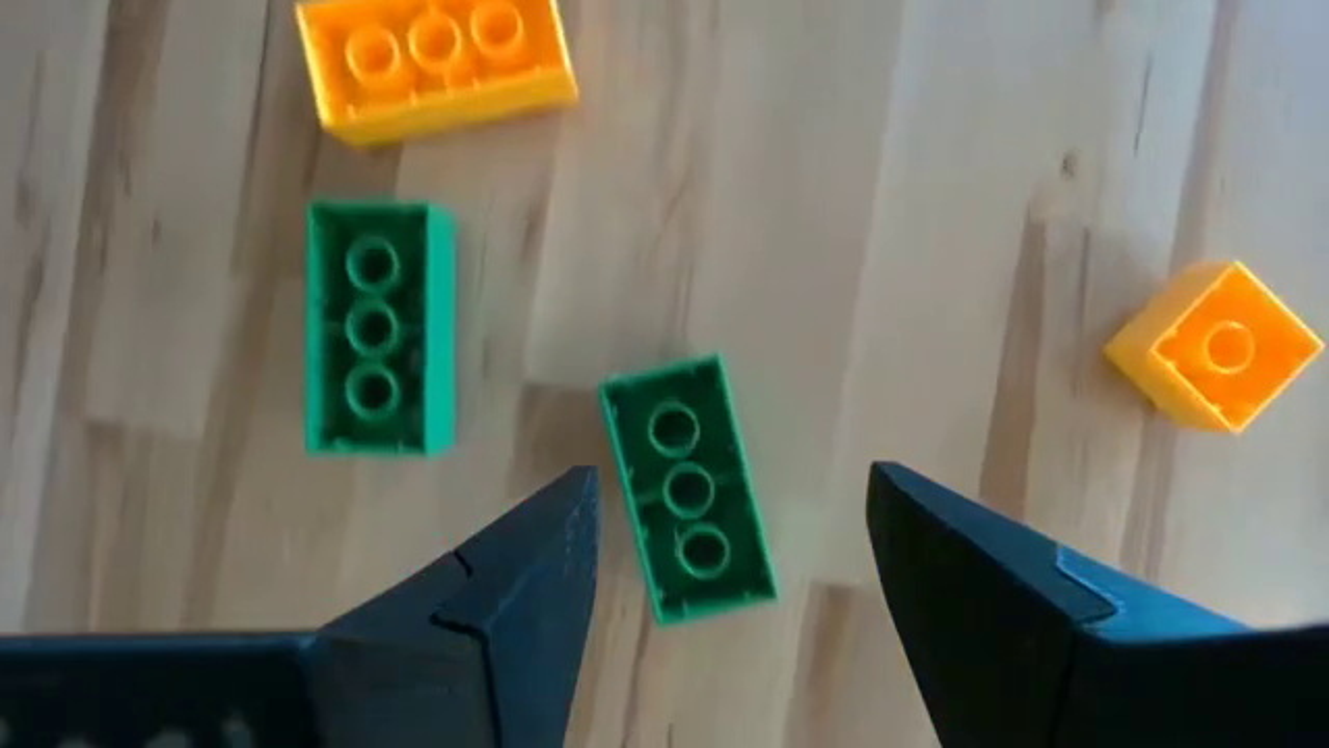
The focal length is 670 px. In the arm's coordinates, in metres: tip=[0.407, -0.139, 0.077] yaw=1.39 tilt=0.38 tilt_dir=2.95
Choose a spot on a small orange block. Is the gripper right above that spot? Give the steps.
Small orange block: pixel (1215, 345)
Going straight down, the gripper lands at: (716, 454)
Gap right in the picture ≈ 0.127 m
Gap up in the picture ≈ 0.028 m
Picture right, in the arm's axes = (cos(yaw), sin(yaw)) = (cos(1.39), sin(1.39)) = (0.180, 0.984)
Picture up, in the arm's axes = (-sin(yaw), cos(yaw)) = (-0.984, 0.180)
Move = gap right × picture right + gap up × picture up = 0.127 × (0.180, 0.984) + 0.028 × (-0.984, 0.180) = (-0.005, 0.130) m
New position = tip + move = (0.407, -0.139) + (-0.005, 0.130) = (0.402, -0.009) m
Length of the move = √((-0.005)² + 0.130²) = 0.130 m
Lined up (within 0.02 m)? 0.130 ≥ 0.02, so no
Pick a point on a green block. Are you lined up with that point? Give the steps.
Green block: pixel (671, 418)
Going straight down, the gripper lands at: (716, 454)
Gap right in the picture ≈ -0.012 m
Gap up in the picture ≈ 0.009 m
Picture right, in the arm's axes = (cos(yaw), sin(yaw)) = (cos(1.39), sin(1.39)) = (0.180, 0.984)
Picture up, in the arm's axes = (-sin(yaw), cos(yaw)) = (-0.984, 0.180)
Move = gap right × picture right + gap up × picture up = -0.012 × (0.180, 0.984) + 0.009 × (-0.984, 0.180) = (-0.011, -0.010) m
New position = tip + move = (0.407, -0.139) + (-0.011, -0.010) = (0.396, -0.149) m
Length of the move = √((-0.011)² + (-0.010)²) = 0.015 m
Lined up (within 0.02 m)? 0.015 < 0.02, so yes
